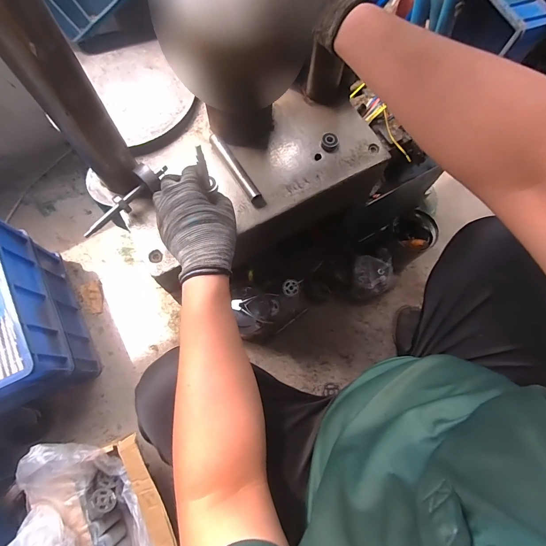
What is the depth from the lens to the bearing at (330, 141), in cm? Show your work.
Edge pixels: (329, 132), (329, 152)
Physical size across the line of sight ≈ 3.6 cm
Apparent size = 152 − 132 = 20 px
Focal length ≈ 330 px
Depth = focal length × physical size / apparent size = 330 × 3.6 / 20 = 59.4 cm
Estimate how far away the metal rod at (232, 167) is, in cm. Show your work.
Edge pixels: (211, 135), (256, 198)
Physical size across the line of sight ≈ 13.0 cm
Apparent size = √((256 − 211)² + (198 − 135)²) = 77 px
Depth = focal length × physical size / apparent size = 330 × 13.0 / 77 = 55.7 cm
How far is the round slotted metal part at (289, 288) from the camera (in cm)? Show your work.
Edge pixels: (281, 288), (299, 288)
Physical size across the line of sight ≈ 5.2 cm
Apparent size = 299 − 281 = 18 px
Depth = focal length × physical size / apparent size = 330 × 5.2 / 18 = 95.3 cm
